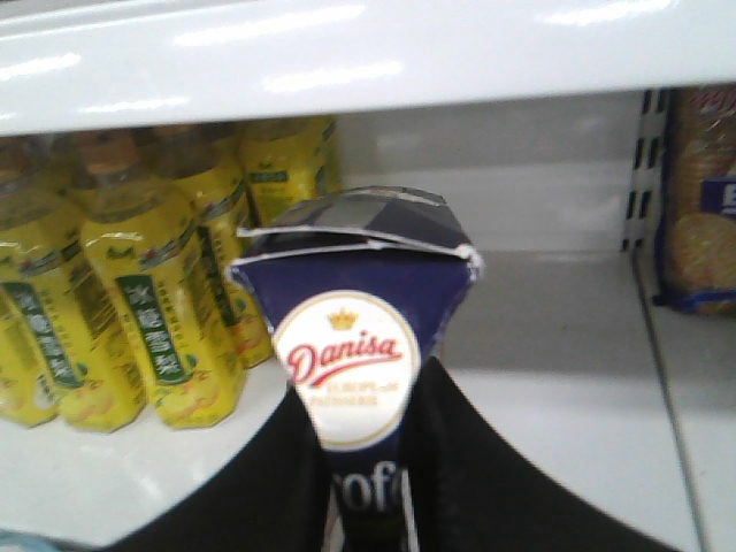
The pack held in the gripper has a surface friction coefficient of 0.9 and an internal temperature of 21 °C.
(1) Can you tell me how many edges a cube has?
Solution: A cube has 12 edges.
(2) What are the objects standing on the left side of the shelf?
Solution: Yellow bottles
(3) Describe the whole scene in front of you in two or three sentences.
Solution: My dark gripper fingers are around a dark blue Danisa pack in front of white shelving. Yellow bottles stand together on the left, and a brown food package with a blue label sits on the right. The middle of the shelf behind the pack is mostly empty.
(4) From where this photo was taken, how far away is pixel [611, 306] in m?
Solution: 0.474
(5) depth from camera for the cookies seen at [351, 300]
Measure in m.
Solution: 0.088
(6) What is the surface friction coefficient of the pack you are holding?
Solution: The surface friction coefficient of the pack is 0.9.
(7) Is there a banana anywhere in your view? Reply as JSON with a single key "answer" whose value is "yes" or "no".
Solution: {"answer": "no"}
